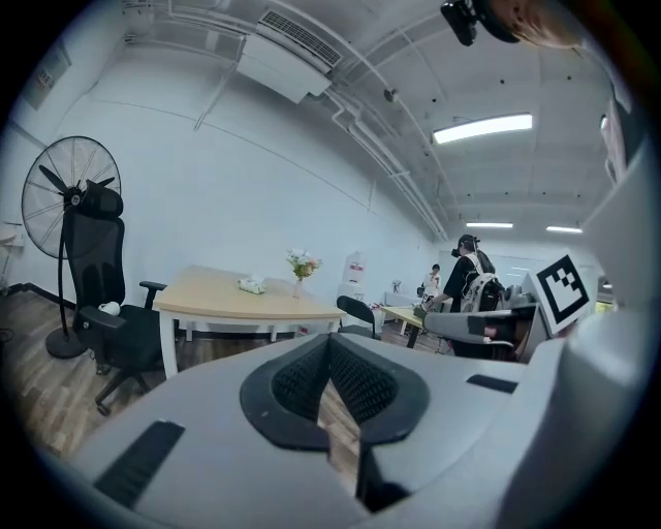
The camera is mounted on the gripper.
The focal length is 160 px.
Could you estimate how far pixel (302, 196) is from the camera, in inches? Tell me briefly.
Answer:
The range from the camera to pixel (302, 196) is 70.3 in.
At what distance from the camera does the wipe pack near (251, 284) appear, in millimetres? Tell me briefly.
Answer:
The range from the camera to the wipe pack near (251, 284) is 909 mm.
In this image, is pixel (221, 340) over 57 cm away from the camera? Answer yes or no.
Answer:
Yes.
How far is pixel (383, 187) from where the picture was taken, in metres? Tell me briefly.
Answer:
Along the camera's viewing axis, pixel (383, 187) is 2.803 m out.
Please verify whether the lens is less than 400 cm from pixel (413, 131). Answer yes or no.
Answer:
Yes.
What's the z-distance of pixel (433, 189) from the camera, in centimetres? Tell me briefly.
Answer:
Seen from the camera, pixel (433, 189) lies at a depth of 326.2 cm.
